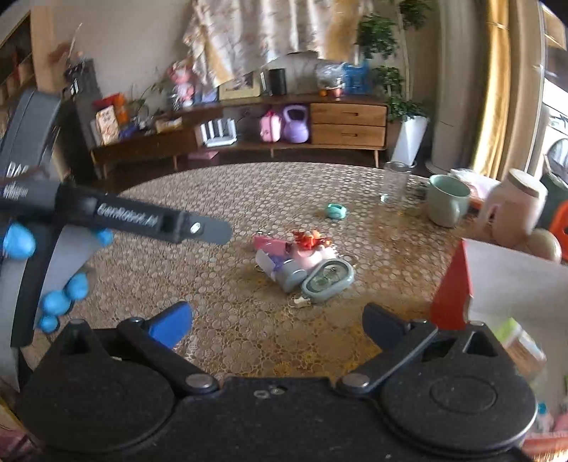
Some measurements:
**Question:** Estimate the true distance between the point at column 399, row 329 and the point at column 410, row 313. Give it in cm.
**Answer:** Looks like 25.6 cm.

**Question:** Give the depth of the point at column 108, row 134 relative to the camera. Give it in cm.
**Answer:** About 188.5 cm from the camera.

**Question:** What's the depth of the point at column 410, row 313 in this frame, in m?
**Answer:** Around 0.303 m.

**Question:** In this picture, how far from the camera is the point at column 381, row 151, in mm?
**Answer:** Roughly 1755 mm from the viewpoint.

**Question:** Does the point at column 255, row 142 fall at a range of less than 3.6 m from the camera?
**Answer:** yes

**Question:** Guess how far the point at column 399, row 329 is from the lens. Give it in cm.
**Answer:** Estimated at 8.7 cm.

